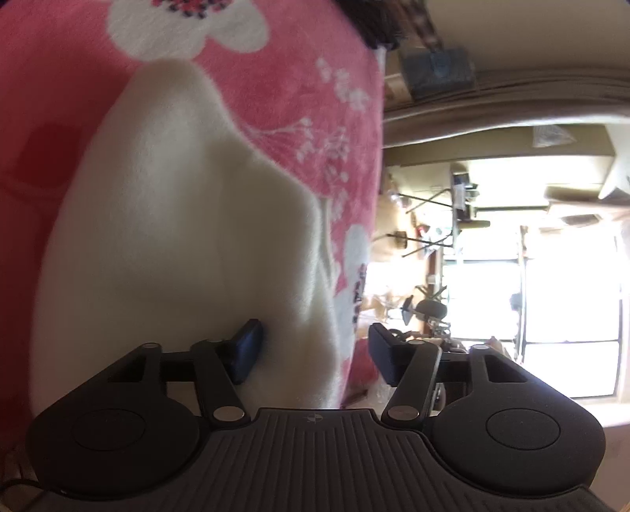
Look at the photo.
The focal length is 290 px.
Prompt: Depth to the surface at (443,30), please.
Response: 1.14 m

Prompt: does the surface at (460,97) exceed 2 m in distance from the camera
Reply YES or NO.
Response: NO

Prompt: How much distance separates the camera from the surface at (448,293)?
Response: 2.72 m

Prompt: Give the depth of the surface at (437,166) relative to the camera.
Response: 1.79 m

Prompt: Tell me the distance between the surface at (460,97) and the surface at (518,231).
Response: 1.82 m

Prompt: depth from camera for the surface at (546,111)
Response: 1.06 m

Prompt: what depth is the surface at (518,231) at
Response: 2.48 m

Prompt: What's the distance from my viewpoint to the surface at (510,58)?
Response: 1.14 m

